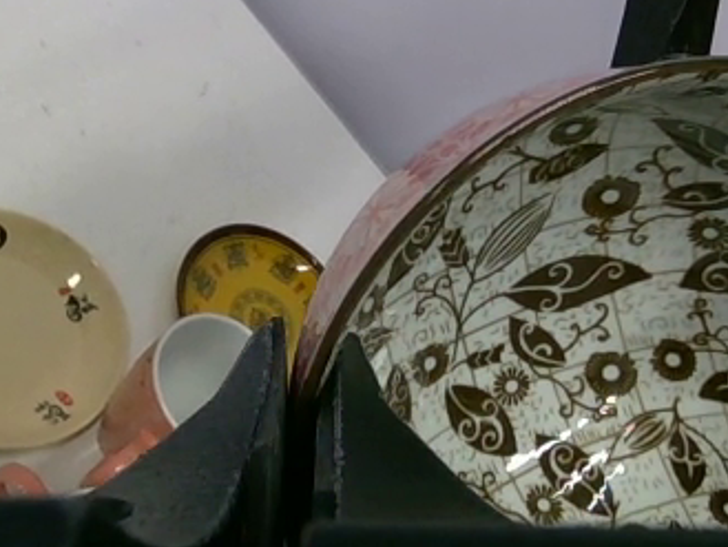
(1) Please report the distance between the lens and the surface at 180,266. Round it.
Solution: 24 inches
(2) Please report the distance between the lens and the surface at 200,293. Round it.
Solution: 24 inches
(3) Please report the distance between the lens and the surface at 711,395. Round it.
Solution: 7 inches
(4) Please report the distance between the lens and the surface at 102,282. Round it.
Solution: 22 inches
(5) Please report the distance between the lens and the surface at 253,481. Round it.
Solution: 3 inches
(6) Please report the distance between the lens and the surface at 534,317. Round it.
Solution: 7 inches
